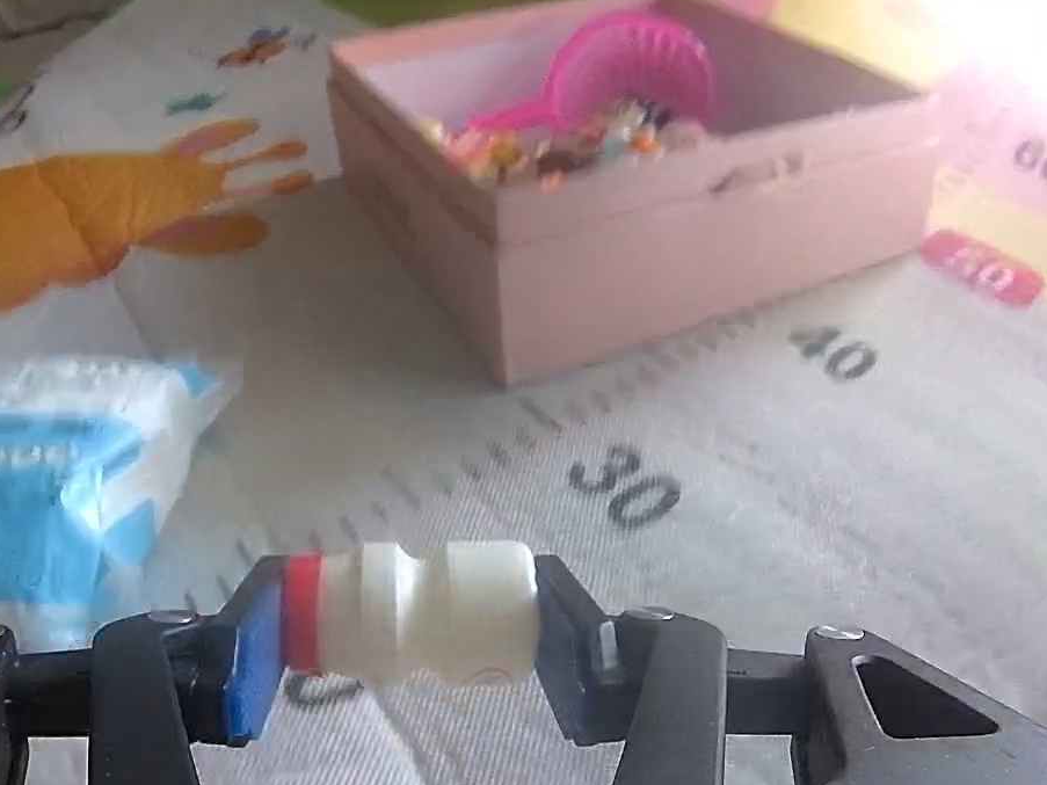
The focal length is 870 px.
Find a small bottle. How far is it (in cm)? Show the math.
Position in the image: (372, 613)
Opposite edges: (409, 554), (410, 671)
Size in pixels = √((410 − 409)² + (671 − 554)²) = 117 px
Real size ≈ 1.8 cm
Distance from the camera = focal length × real size ÷ size in pixels = 870 × 1.8 ÷ 117 = 13.4 cm
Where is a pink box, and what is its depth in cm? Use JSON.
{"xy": [809, 179], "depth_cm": 27.1}
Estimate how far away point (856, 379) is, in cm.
25.9
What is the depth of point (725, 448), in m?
0.243
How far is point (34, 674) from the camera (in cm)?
8.8
